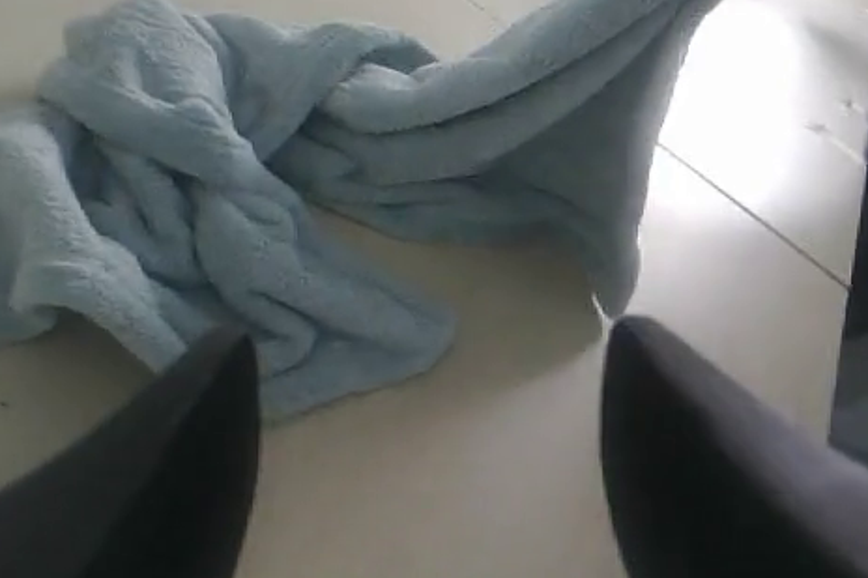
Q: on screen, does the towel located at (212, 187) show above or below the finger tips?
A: In the image, the towel located at (212, 187) is above the finger tips.
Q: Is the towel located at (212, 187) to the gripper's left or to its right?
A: The answer is left.
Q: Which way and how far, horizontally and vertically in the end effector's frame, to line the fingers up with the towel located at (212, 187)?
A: It's 10.6 cm to the left and 8.3 cm down in the gripper's frame.
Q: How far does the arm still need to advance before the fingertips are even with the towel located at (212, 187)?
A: About 30.6 cm along the axis.
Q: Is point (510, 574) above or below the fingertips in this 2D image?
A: Point (510, 574) appears below the fingertips in the 2D image.
